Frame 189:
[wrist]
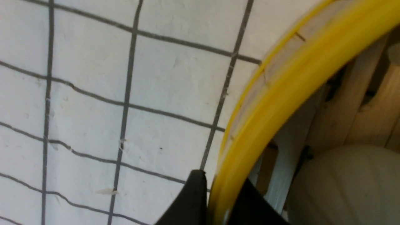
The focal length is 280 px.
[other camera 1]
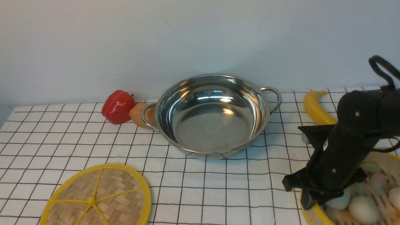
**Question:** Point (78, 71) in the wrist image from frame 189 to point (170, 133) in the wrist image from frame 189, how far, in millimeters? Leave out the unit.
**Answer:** 59

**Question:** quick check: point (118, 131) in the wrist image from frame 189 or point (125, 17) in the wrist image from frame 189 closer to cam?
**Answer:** point (125, 17) in the wrist image from frame 189

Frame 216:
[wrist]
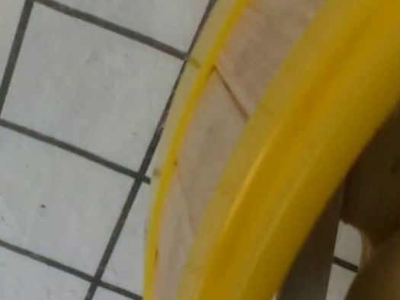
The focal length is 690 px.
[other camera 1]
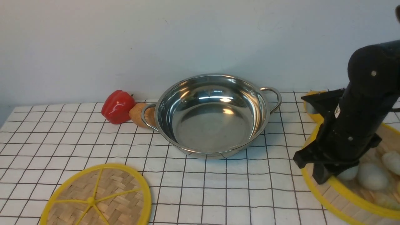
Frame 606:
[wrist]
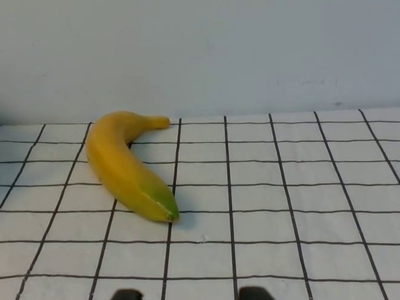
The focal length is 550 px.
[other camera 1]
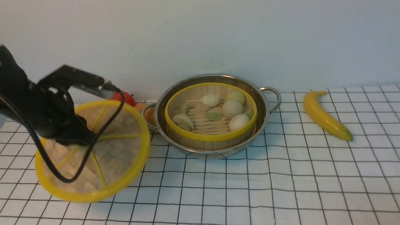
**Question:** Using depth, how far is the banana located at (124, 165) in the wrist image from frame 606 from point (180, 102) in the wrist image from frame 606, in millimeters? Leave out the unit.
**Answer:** 168

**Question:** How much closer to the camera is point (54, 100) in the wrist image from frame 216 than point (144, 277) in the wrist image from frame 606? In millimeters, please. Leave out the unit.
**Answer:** 164

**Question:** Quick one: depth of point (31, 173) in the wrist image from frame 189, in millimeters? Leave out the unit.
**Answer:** 188

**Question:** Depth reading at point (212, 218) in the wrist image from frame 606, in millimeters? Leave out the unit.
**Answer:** 433

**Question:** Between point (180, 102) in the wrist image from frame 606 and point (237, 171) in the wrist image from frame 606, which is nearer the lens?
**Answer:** point (237, 171) in the wrist image from frame 606

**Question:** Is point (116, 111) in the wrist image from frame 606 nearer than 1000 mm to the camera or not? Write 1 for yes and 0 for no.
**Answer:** 1

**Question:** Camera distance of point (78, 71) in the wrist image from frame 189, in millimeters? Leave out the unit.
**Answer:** 152

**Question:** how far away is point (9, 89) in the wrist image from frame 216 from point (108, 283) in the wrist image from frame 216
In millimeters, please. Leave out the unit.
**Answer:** 71

